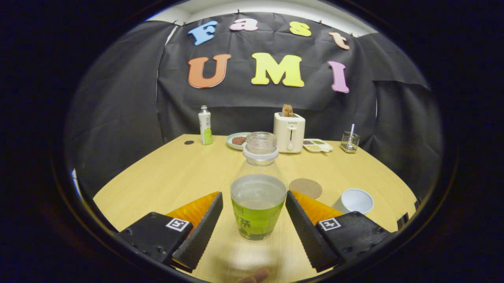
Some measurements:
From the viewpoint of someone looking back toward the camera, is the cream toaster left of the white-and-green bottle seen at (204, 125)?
Yes.
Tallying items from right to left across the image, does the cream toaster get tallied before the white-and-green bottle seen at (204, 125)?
Yes.
